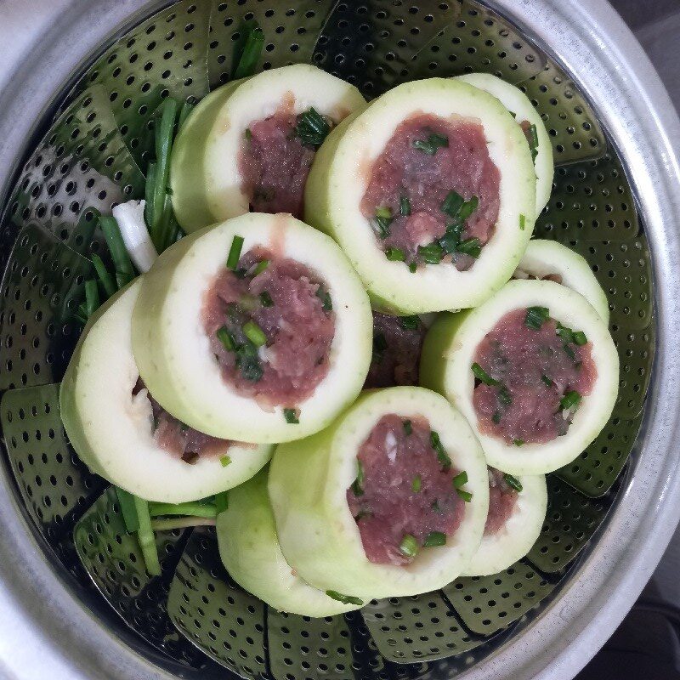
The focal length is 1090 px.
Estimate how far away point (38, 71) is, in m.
0.320
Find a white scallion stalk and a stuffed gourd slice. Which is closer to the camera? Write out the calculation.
White scallion stalk: at (135, 234), depth: about 37.0 cm
Stuffed gourd slice: at (253, 329), depth: about 32.4 cm
Compare the depths: 32.4 < 37.0
Answer: stuffed gourd slice
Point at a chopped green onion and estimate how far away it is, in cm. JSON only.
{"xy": [147, 537], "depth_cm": 37.0}
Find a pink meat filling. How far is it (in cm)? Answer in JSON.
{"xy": [280, 324], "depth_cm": 33.0}
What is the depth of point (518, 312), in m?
0.373
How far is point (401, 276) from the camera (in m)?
0.346
